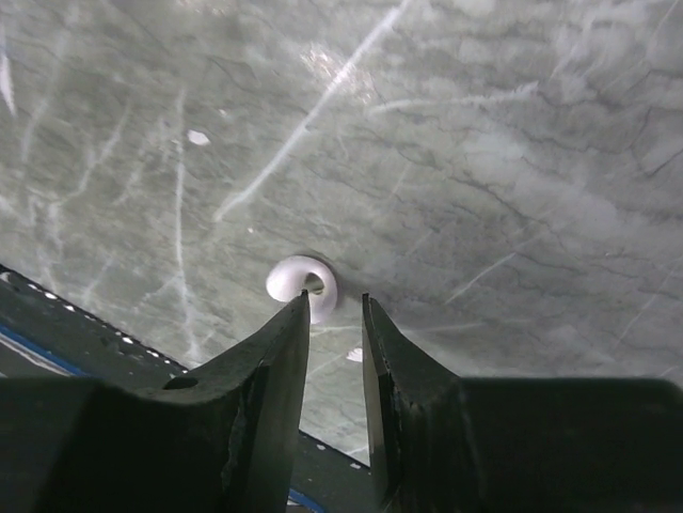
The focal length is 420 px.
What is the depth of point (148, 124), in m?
0.152
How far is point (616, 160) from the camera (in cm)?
10.9
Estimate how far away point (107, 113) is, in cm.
15.6
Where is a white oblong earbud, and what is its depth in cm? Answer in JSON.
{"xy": [297, 273], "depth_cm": 16.0}
